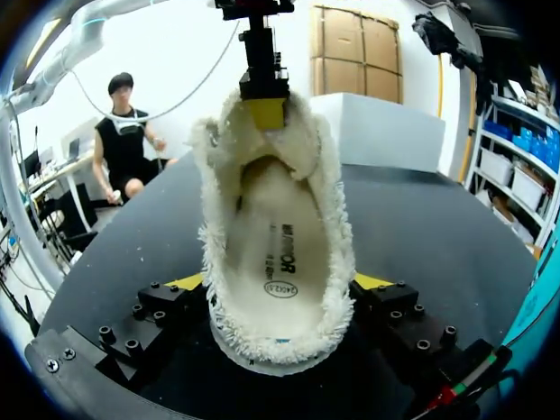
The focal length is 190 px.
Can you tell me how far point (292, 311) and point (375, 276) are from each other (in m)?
0.08

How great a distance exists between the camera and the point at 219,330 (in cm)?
6.8

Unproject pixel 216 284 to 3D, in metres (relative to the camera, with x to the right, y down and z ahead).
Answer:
(-0.029, 0.034, 0.079)

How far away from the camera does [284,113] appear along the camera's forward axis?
0.12 meters

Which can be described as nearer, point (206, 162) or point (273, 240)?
point (206, 162)

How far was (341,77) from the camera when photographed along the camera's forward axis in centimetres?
112.5

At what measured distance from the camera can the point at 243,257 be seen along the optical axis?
115 millimetres

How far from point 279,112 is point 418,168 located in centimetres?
41.2

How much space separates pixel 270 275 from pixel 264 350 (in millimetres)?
48

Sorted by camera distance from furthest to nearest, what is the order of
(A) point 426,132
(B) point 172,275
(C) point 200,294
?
(A) point 426,132 → (B) point 172,275 → (C) point 200,294

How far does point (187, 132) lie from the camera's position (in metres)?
1.44

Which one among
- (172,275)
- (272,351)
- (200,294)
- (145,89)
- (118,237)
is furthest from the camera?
(145,89)

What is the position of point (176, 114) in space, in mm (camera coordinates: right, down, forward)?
(-910, -832, 1347)

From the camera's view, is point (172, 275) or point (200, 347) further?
point (172, 275)

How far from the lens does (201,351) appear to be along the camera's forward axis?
0.257ft

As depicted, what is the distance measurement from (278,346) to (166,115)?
186.0 centimetres

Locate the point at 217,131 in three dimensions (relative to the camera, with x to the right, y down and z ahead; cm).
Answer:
(-4.2, -5.3, 11.7)

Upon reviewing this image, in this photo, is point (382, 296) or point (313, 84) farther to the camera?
point (313, 84)

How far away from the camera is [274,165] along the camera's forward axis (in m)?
0.15

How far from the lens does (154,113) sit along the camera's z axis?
4.280 ft

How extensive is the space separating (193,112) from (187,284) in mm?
1687

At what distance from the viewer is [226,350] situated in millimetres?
64

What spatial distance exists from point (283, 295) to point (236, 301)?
25 millimetres
